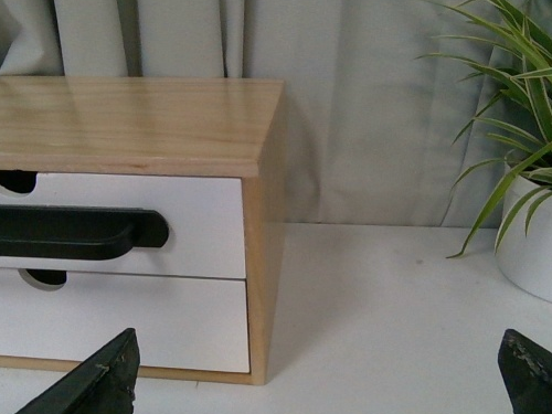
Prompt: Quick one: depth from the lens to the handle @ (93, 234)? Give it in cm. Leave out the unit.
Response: 28.7

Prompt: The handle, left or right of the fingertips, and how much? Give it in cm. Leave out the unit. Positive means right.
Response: -12.7

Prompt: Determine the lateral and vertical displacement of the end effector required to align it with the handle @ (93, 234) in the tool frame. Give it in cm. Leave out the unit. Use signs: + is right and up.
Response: (-12.7, -7.0)

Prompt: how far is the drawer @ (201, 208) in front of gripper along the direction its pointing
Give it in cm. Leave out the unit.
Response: 18.9

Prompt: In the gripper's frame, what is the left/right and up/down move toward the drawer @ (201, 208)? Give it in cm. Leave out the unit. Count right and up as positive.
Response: (-5.7, -5.8)

